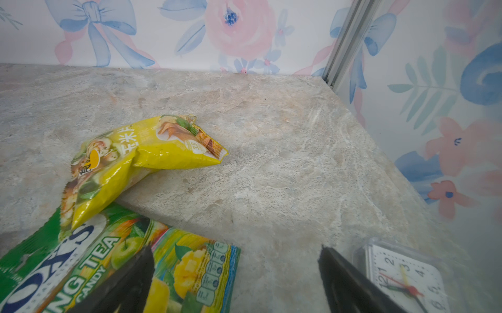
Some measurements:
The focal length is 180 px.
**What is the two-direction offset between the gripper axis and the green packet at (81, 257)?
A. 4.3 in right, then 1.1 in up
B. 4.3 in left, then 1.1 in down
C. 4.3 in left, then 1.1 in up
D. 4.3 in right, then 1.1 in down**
B. 4.3 in left, then 1.1 in down

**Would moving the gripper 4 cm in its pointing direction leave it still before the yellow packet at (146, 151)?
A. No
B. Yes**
B. Yes

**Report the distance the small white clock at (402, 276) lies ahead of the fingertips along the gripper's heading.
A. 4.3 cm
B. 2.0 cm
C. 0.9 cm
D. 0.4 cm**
B. 2.0 cm

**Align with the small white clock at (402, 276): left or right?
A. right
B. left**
A. right

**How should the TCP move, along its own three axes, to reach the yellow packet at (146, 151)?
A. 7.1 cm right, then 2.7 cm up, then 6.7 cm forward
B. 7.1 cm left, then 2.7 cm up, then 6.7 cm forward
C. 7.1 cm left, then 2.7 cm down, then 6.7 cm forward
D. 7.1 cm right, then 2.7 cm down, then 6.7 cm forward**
B. 7.1 cm left, then 2.7 cm up, then 6.7 cm forward

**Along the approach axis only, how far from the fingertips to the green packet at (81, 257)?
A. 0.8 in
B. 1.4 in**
A. 0.8 in

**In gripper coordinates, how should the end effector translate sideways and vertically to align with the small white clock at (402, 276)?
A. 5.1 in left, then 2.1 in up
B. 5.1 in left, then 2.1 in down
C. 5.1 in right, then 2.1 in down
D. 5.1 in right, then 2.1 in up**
C. 5.1 in right, then 2.1 in down

